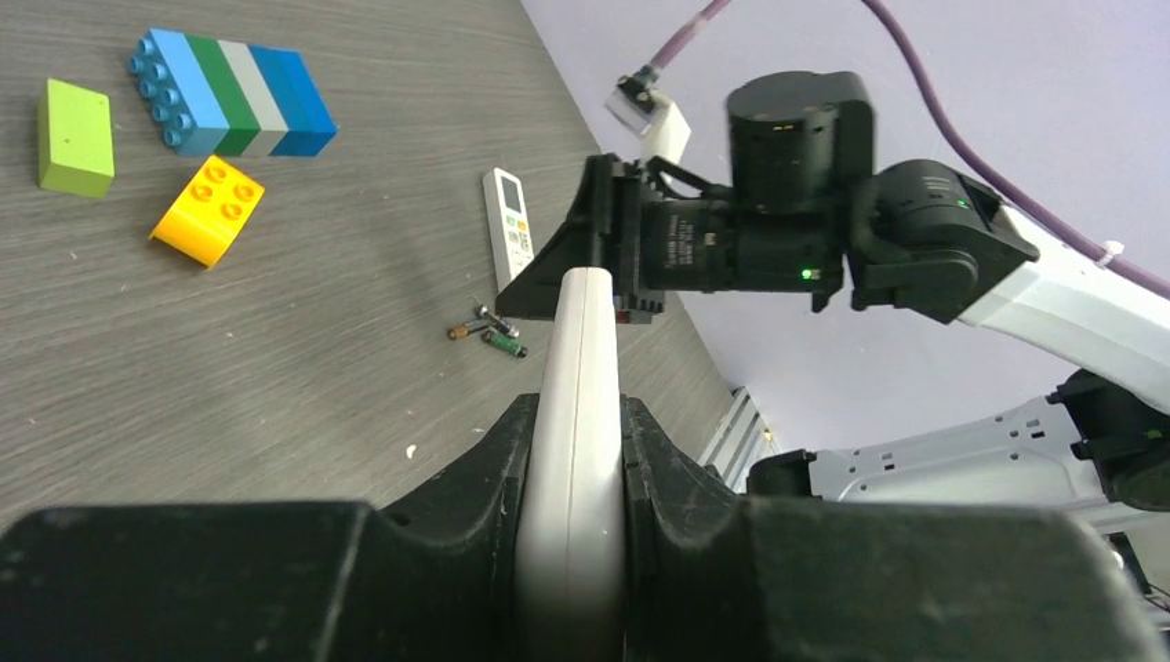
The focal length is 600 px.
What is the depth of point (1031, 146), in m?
0.637
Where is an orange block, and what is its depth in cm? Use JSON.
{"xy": [204, 219], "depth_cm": 31.3}
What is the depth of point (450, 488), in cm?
8.5
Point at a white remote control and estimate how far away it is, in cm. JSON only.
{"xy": [501, 185], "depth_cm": 57.1}
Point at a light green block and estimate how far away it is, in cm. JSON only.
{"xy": [75, 127], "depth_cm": 29.3}
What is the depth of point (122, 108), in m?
0.339
